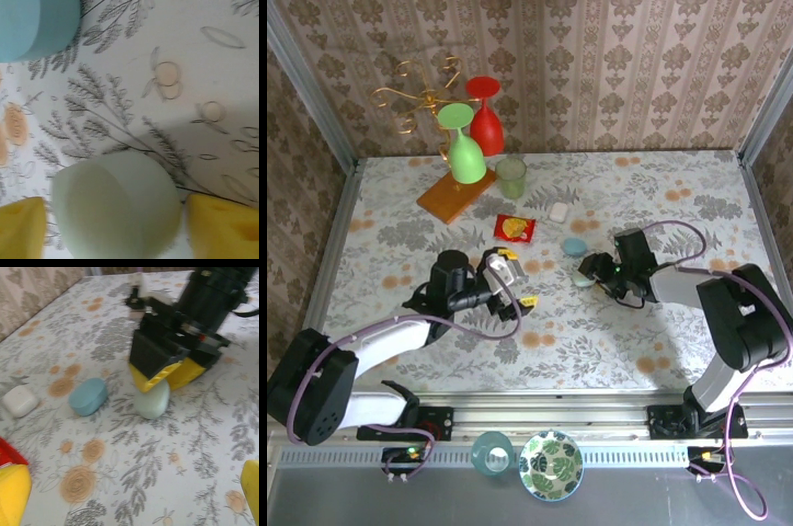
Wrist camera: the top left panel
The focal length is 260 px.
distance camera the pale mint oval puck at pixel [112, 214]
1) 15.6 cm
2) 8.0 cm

2) 8.0 cm

